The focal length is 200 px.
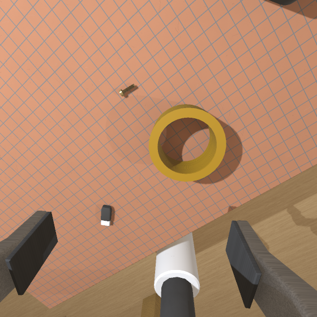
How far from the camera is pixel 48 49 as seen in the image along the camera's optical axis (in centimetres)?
26.7

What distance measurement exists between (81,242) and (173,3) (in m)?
0.416

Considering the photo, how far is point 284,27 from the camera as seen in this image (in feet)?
0.798

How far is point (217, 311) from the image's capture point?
4.723 feet

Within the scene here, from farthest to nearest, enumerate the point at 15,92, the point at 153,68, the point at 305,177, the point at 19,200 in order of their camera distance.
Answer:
the point at 305,177, the point at 19,200, the point at 15,92, the point at 153,68

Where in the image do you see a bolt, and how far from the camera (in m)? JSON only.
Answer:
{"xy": [126, 89], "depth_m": 0.272}

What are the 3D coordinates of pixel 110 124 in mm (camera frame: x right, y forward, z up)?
(-72, 298, 52)

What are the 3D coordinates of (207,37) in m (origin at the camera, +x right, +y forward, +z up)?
(0.063, 0.251, 0.155)

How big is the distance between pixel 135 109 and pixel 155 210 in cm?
17.7

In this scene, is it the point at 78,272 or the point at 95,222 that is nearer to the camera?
the point at 95,222

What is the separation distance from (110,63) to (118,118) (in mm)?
75

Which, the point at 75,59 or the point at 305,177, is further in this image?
the point at 305,177

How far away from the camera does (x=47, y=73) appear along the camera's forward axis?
27.7 cm

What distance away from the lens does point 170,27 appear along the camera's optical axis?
0.820 ft

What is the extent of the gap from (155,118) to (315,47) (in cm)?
22.3

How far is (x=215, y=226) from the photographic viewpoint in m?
1.179

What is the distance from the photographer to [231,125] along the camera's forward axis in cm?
28.8

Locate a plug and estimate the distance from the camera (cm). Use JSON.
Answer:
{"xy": [106, 215], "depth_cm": 34.5}

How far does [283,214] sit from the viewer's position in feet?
3.685
